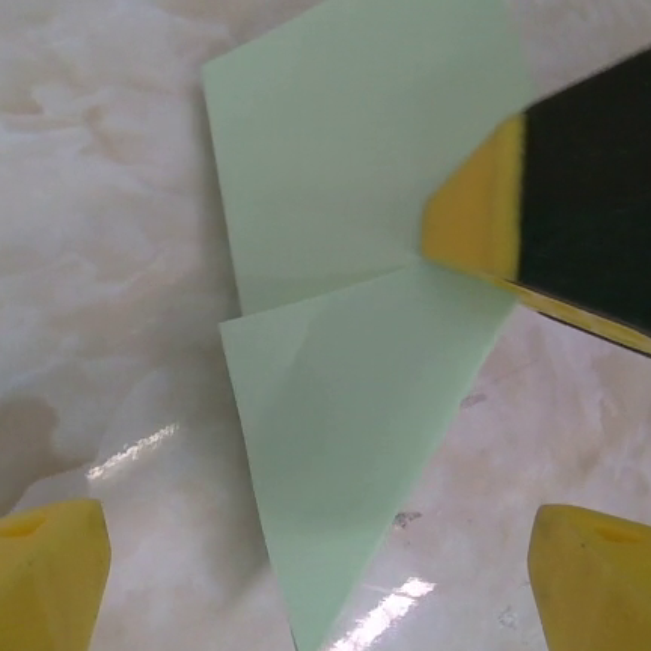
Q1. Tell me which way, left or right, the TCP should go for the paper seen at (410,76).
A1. Right.

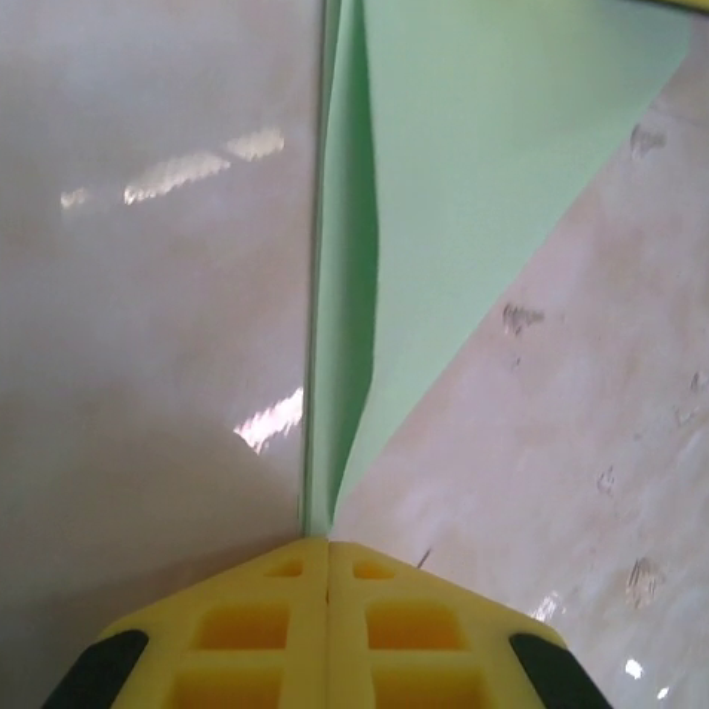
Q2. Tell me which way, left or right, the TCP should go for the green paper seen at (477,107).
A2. Right.

